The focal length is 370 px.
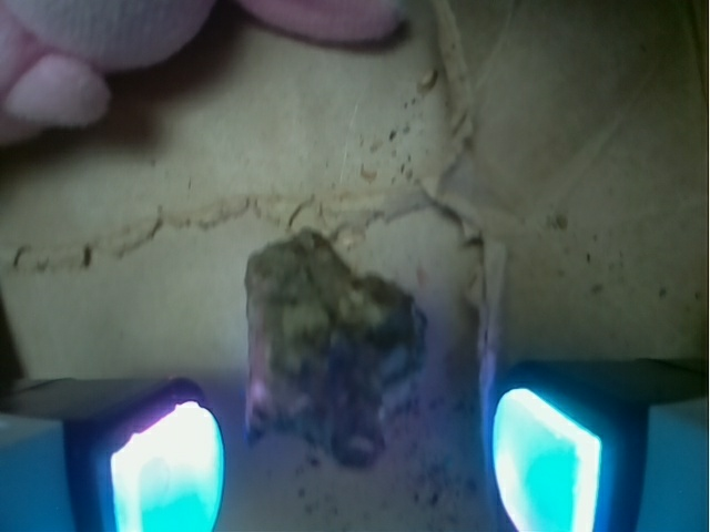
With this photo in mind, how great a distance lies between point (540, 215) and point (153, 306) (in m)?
0.08

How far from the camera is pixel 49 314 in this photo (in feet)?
0.26

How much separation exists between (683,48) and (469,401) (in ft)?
0.27

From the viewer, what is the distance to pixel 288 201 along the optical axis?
0.07m

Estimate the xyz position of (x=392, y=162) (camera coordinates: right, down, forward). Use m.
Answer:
(0.011, -0.021, 0.072)

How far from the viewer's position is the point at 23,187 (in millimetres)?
76

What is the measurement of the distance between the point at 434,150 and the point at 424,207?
1.1 centimetres

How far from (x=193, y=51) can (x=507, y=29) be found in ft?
0.20

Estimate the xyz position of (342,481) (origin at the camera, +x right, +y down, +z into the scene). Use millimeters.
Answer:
(1, 45, 76)

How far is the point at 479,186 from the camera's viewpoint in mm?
68

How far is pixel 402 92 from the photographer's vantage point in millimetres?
70

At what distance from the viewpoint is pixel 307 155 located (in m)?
0.07

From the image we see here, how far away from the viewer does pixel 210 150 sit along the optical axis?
0.07 metres

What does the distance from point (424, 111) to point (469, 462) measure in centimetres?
7.2

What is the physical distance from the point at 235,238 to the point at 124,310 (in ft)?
0.10

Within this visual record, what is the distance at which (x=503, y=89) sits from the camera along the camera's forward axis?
0.210 feet

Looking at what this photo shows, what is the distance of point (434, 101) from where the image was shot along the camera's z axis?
0.07m

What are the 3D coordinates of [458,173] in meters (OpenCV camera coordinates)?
(0.023, -0.018, 0.069)
